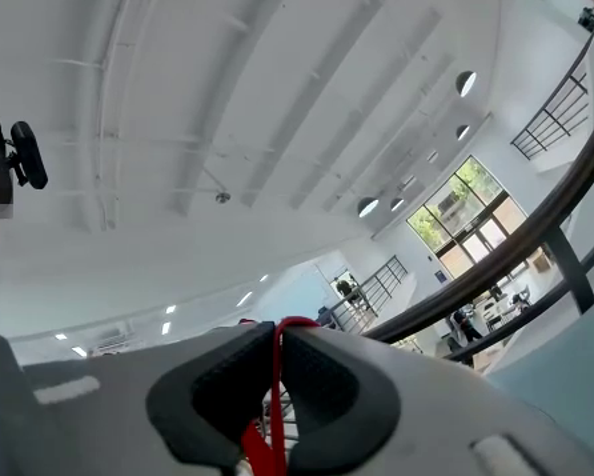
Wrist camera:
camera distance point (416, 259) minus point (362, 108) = 3.25 metres
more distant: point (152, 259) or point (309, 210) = point (309, 210)
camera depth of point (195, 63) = 1.63 metres
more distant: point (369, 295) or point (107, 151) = point (369, 295)
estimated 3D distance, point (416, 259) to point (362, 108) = 5.81 metres
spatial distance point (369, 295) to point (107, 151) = 6.85 metres
